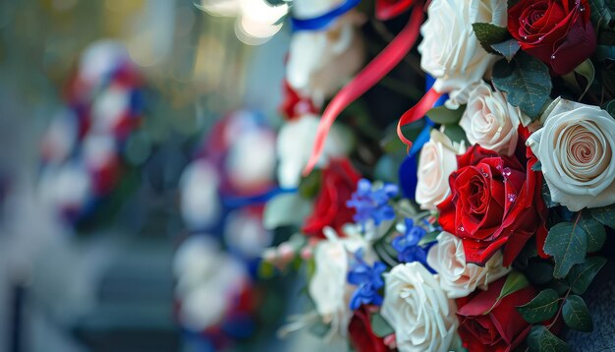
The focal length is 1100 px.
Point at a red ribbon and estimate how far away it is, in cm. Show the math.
Pixel: (366, 80)
Edge pixels: (304, 174), (421, 7)
Apparent size = √((421 − 304)² + (174 − 7)²) = 204 px
Real size ≈ 14.7 cm
Depth = focal length × real size ÷ apparent size = 1100 × 14.7 ÷ 204 = 79.3 cm
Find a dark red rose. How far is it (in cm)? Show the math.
Pixel: (494, 204)
Edge pixels: (482, 264), (522, 134)
Apparent size = √((522 − 482)² + (264 − 134)²) = 136 px
Real size ≈ 7.8 cm
Depth = focal length × real size ÷ apparent size = 1100 × 7.8 ÷ 136 = 63.1 cm
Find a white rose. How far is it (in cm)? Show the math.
Pixel: (335, 278)
Edge pixels: (329, 335), (334, 231)
Apparent size = √((334 − 329)² + (335 − 231)²) = 104 px
Real size ≈ 7.3 cm
Depth = focal length × real size ÷ apparent size = 1100 × 7.3 ÷ 104 = 77.2 cm
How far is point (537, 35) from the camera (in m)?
0.617
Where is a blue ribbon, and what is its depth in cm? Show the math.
Pixel: (417, 146)
Edge pixels: (404, 196), (434, 79)
Apparent size = √((434 − 404)² + (196 − 79)²) = 121 px
Real size ≈ 8.2 cm
Depth = focal length × real size ÷ apparent size = 1100 × 8.2 ÷ 121 = 74.5 cm
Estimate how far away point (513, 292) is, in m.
0.645
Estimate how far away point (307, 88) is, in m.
0.849
